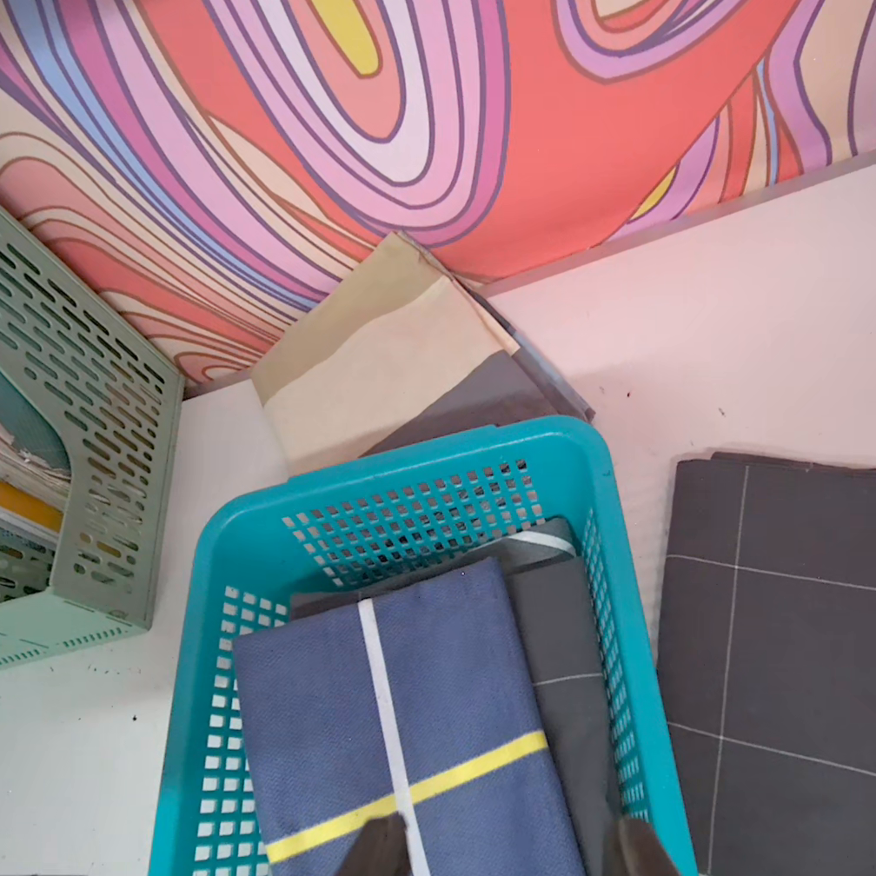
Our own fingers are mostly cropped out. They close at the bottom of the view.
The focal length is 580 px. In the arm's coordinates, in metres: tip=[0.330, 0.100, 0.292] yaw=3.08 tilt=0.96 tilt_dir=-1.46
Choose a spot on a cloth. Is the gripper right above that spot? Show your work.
Cloth: at (848, 606)
Where the gripper would land: (631, 851)
Error right in the picture ≈ 0.143 m
Error up in the picture ≈ 0.127 m
Picture right, in the arm's axes = (cos(yaw), sin(yaw)) = (cos(3.08), sin(3.08)) = (-0.998, 0.062)
Picture up, in the arm's axes = (-sin(yaw), cos(yaw)) = (-0.062, -0.998)
Move = error right × picture right + error up × picture up = 0.143 × (-0.998, 0.062) + 0.127 × (-0.062, -0.998) = (-0.151, -0.118) m
Goal = tip + move = (0.330, 0.100) + (-0.151, -0.118) = (0.179, -0.018) m
Length of the move = √((-0.151)² + (-0.118)²) = 0.192 m
Lined up (within 0.02 m)? 0.192 ≥ 0.02, so no
